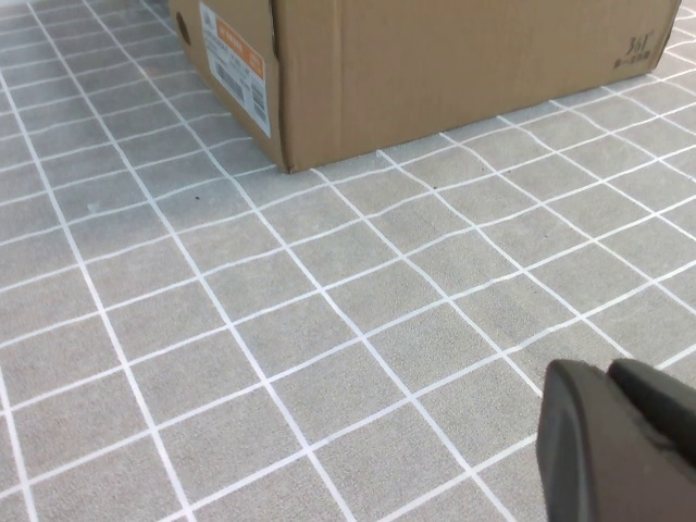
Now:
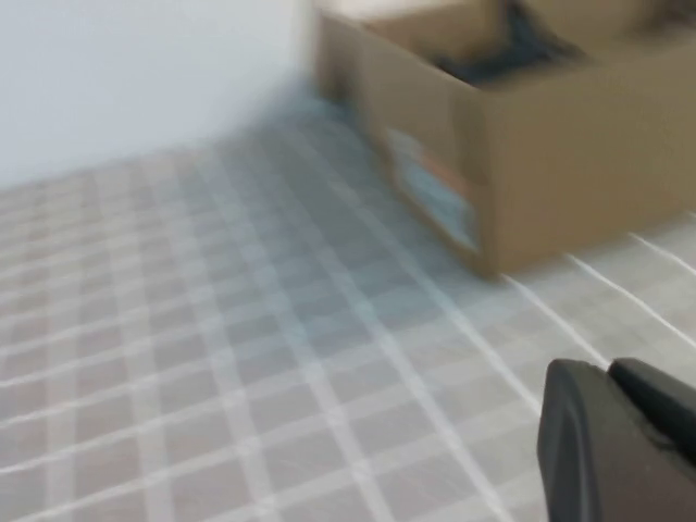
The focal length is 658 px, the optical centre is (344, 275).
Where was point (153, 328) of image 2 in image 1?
out of view
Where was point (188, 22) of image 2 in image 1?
out of view
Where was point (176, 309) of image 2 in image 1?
out of view
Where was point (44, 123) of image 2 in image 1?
out of view
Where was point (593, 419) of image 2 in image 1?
on the gripper
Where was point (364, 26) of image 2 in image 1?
out of view
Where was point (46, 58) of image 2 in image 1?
out of view
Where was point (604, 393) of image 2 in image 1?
on the gripper
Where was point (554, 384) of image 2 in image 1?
on the gripper
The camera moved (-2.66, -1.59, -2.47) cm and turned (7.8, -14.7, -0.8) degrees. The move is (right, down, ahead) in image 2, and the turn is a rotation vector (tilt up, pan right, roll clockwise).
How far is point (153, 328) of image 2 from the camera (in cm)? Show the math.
In image 1: out of view, so can't triangulate
Depth ≈ 44.8 cm
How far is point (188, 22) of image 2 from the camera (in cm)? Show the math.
In image 1: out of view, so can't triangulate
Depth ≈ 65.9 cm
